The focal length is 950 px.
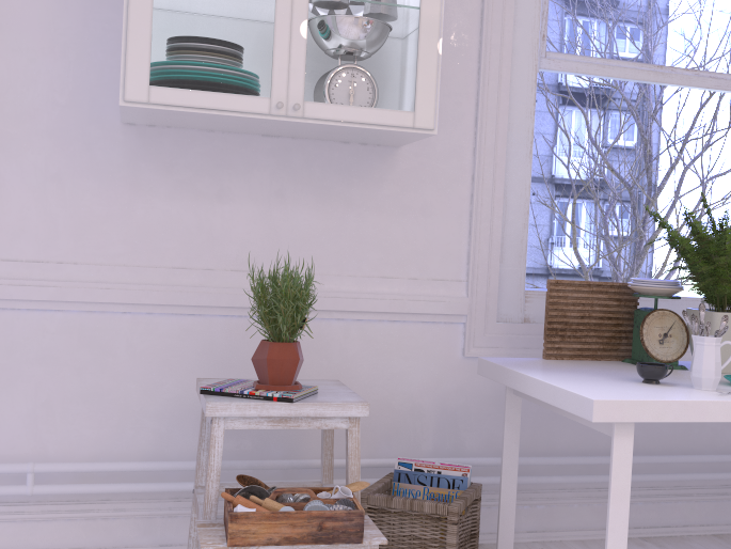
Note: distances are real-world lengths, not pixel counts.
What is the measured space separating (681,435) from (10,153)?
91.2 inches

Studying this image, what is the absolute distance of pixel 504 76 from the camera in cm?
301

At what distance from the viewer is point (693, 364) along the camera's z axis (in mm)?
2257

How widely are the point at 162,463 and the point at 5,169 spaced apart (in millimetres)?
930

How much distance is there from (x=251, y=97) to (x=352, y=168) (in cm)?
55

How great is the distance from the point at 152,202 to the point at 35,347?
0.52 metres

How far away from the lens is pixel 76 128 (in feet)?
8.95

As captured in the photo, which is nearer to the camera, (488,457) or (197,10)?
(197,10)

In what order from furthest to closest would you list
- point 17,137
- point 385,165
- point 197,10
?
point 385,165 → point 17,137 → point 197,10

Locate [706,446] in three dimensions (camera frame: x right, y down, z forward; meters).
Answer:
(1.19, 0.60, 3.24)

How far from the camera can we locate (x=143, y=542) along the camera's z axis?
2.78 m

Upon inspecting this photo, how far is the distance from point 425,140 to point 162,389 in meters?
1.09

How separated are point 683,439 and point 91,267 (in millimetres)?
2022

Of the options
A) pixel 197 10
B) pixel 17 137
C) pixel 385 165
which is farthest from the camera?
pixel 385 165

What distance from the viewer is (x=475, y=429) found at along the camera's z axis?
9.96 ft

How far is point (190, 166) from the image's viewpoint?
2.80m

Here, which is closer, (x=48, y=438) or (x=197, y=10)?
(x=197, y=10)

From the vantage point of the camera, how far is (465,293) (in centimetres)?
300

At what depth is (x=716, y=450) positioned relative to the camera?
3.24 metres

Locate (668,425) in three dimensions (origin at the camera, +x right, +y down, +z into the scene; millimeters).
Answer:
(1043, 520, 3196)

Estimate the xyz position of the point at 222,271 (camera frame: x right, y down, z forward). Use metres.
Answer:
(-0.42, -0.01, 2.83)

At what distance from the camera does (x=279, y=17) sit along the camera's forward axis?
245 cm
